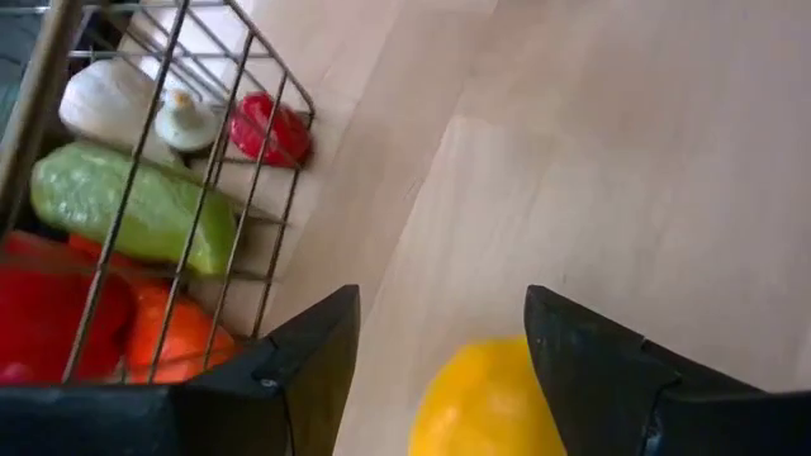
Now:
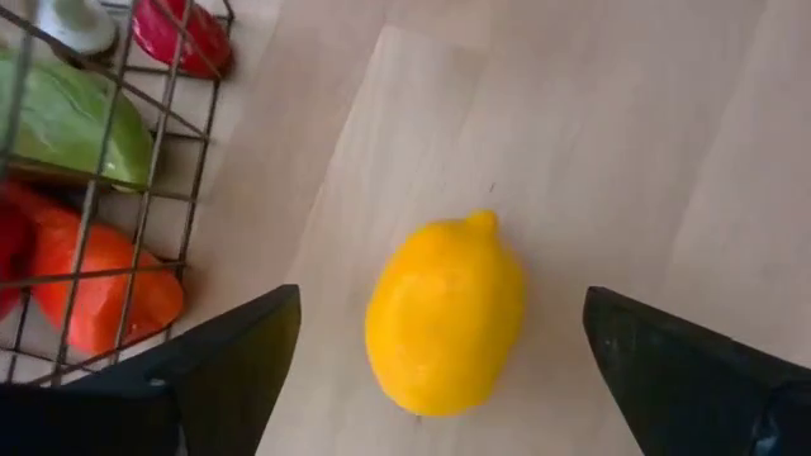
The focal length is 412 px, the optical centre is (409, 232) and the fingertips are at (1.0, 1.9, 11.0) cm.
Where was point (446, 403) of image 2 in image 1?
out of view
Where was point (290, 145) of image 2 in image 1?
[359, 229]
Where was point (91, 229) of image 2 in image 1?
[178, 310]
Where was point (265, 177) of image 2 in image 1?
[334, 261]
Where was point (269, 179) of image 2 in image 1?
[338, 262]
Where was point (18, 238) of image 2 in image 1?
[122, 313]
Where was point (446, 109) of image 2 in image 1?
[513, 194]
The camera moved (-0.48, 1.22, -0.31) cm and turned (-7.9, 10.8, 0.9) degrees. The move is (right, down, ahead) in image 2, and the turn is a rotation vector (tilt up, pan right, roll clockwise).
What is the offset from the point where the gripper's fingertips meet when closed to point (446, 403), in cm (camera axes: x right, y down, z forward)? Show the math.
Match in image 1: out of view, so can't triangulate
Depth ≈ 12.5 cm
Right of the camera = (x − centre x) × depth / focal length = (446 − 409) × 12.5 / 412 = 1.1 cm
Down from the camera = (y − centre y) × depth / focal length = (403 − 232) × 12.5 / 412 = 5.2 cm
Offset = (right, down, depth) − fingertips = (1.1, 5.2, 12.5) − (1.0, 1.9, 11.0) = (0.1, 3.3, 1.5) cm
Would closing now pinch that exact spot? no
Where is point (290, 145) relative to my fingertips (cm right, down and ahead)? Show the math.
Match in image 1: (359, 229)
Lens distortion: small
Corrected for the turn = (359, 229) rotated by (7.9, -10.8, -0.9) degrees = (276, 172)
Disparity in y = 172 − 145 = 27 px
Pixels from centre = 172 − 232 = -60 px
Depth = (focal length × move down − pixels from centre × move ahead) / disparity = (412 × 1.22 − (-60) × (-0.31)) / 27 = (502.64 − 18.6) / 27 = 484.04 / 27 = 17.9 cm
Right of the camera = (x − centre x) × depth / focal length = (290 − 409) × 17.9 / 412 = -5.2 cm
Down from the camera = (y − centre y) × depth / focal length = (145 − 232) × 17.9 / 412 = -3.8 cm
Offset = (right, down, depth) − fingertips = (-5.2, -3.8, 17.9) − (1.0, 1.9, 11.0) = (-6.2, -5.7, 6.9) cm
Would closing now pinch that exact spot? no
